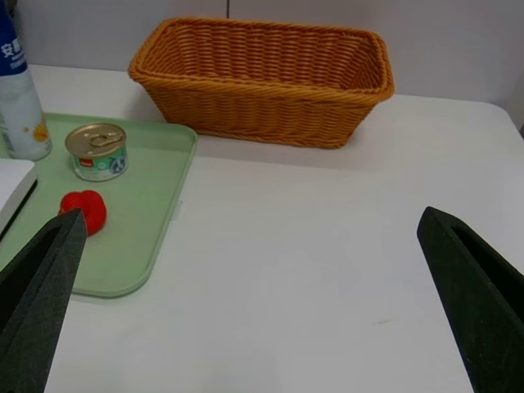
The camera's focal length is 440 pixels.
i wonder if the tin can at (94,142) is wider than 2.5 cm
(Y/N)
Y
